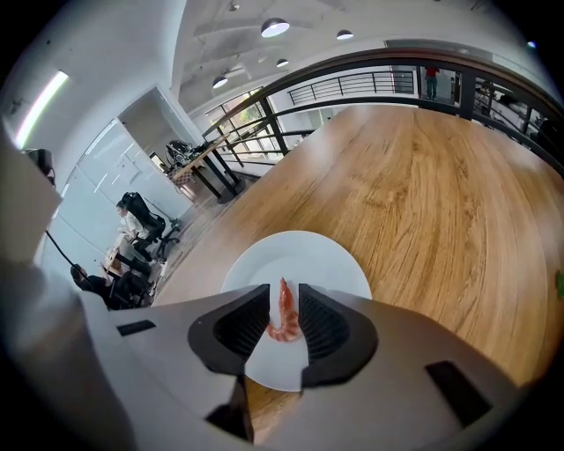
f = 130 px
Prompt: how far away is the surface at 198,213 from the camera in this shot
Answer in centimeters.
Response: 205.8 centimeters

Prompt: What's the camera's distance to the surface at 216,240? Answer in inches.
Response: 9.4 inches

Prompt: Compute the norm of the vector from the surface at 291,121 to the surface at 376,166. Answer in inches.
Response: 284.4 inches

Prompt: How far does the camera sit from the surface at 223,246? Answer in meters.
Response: 0.220 meters

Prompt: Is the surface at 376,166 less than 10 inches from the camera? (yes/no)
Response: yes

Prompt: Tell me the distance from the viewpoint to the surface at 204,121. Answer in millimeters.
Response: 3647 millimeters

